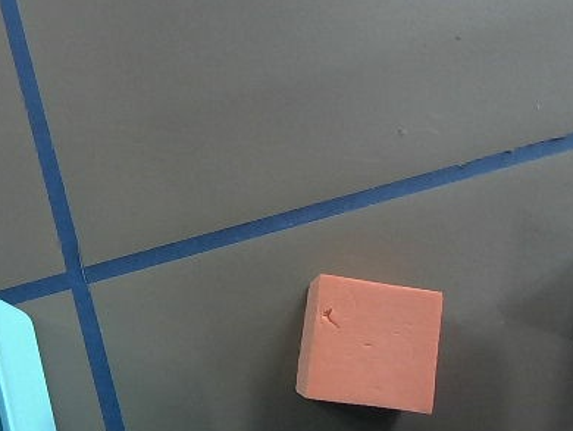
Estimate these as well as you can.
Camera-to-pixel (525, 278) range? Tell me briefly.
Looks like 40.8 cm.
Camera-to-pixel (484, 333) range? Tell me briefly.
Looks like 40.0 cm.
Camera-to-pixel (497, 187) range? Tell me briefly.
Looks like 41.7 cm.
